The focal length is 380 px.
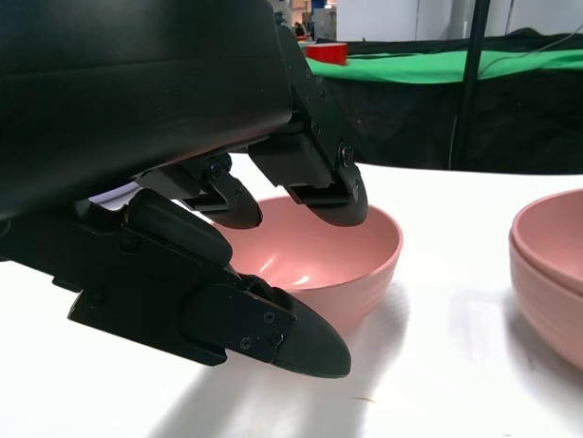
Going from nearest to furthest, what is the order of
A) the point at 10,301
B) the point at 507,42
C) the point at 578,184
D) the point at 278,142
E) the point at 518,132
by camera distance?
the point at 278,142 < the point at 10,301 < the point at 578,184 < the point at 518,132 < the point at 507,42

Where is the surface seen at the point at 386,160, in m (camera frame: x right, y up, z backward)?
(0.200, 0.123, -0.785)

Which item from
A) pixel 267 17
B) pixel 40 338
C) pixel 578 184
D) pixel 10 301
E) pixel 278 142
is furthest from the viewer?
pixel 578 184

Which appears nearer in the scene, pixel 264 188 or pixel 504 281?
pixel 504 281

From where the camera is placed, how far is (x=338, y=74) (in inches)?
30.88

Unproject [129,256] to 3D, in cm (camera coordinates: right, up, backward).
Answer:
(-3.4, -0.8, -8.1)

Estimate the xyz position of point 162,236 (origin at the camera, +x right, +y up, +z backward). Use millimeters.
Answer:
(-29, -4, -86)

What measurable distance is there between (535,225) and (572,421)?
3.95 inches

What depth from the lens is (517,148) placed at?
0.712 meters

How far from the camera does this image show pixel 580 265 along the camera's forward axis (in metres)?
0.219

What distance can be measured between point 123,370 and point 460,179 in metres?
0.392

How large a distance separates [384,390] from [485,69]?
27.98 inches

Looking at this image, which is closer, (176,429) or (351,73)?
(176,429)

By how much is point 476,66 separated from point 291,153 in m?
0.739

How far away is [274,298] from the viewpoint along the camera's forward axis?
10.7cm

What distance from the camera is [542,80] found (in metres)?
0.658

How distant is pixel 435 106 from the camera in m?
0.716

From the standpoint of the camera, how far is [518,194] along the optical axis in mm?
384

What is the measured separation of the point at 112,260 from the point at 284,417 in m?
0.124

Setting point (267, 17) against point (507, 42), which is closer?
point (267, 17)

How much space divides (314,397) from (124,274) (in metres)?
0.129

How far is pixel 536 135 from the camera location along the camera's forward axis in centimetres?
69.1

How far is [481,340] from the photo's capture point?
0.676 ft
